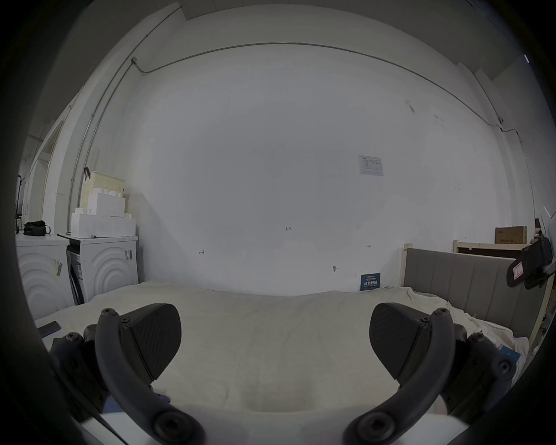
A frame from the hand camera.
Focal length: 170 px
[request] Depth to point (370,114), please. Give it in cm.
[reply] about 121.3 cm
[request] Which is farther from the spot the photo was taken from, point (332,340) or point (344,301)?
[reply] point (344,301)
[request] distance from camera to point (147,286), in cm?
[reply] about 90.9 cm
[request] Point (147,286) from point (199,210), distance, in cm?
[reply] about 69.5 cm
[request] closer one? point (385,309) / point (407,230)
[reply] point (385,309)
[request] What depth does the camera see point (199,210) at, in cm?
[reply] about 120.4 cm
